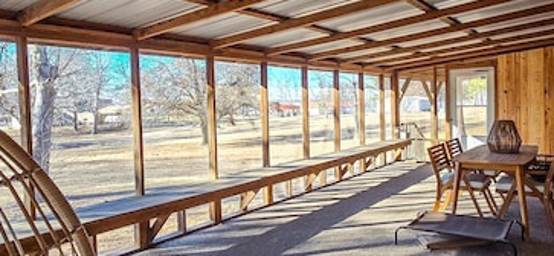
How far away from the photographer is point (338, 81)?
737cm

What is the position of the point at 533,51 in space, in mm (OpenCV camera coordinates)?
(4393, -1324, 6797)

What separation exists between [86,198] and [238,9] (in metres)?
2.70

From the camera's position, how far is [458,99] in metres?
8.15

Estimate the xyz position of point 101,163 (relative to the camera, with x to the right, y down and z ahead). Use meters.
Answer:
(-2.05, 0.42, 5.54)

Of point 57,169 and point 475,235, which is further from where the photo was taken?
point 57,169

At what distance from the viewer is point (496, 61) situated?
7.38m

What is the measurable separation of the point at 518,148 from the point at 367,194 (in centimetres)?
217

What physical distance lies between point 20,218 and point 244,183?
6.51 feet

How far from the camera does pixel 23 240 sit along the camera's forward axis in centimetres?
312

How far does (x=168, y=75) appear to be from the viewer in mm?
6453

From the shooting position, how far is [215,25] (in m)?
4.39

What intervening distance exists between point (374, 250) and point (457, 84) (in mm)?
5682

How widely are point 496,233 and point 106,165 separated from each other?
4399 millimetres

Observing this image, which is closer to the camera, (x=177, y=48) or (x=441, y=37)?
(x=177, y=48)

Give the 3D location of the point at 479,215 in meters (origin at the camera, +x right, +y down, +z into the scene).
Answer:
(2.02, 0.87, 4.04)

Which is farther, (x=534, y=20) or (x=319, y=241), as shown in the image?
(x=534, y=20)

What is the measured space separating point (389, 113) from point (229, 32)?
214 inches

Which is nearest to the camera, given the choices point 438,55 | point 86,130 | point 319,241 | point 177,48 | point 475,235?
point 475,235

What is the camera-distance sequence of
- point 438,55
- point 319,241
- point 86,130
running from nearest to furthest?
point 319,241
point 86,130
point 438,55

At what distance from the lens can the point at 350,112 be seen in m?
8.32

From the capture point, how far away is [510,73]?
713 cm

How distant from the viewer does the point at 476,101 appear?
7924mm
